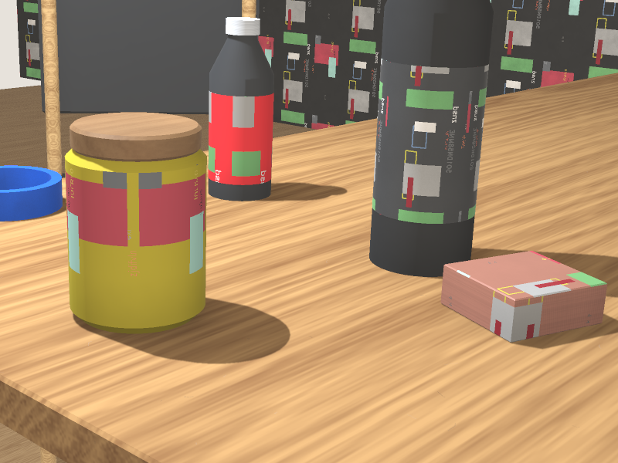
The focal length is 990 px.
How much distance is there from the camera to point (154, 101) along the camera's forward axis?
195.9 centimetres

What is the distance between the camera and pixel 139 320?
0.58 meters

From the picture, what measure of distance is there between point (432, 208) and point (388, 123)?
0.07 meters

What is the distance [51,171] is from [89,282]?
12.10 inches

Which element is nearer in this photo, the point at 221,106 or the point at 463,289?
the point at 463,289

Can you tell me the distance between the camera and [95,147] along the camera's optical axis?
22.09 inches

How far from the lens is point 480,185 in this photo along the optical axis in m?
0.98

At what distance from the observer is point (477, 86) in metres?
0.68

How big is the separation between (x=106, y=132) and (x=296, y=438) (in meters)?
0.21

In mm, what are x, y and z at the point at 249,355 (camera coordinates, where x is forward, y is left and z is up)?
(570, 34, -71)

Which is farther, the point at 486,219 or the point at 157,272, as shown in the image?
the point at 486,219

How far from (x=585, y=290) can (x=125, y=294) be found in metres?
0.28

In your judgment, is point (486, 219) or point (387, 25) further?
point (486, 219)

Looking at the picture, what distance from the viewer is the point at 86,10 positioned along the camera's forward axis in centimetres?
188.6

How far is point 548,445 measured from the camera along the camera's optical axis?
1.584 ft

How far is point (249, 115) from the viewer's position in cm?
86.4

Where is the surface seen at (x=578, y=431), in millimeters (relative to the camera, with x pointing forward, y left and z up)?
(498, -135, -101)
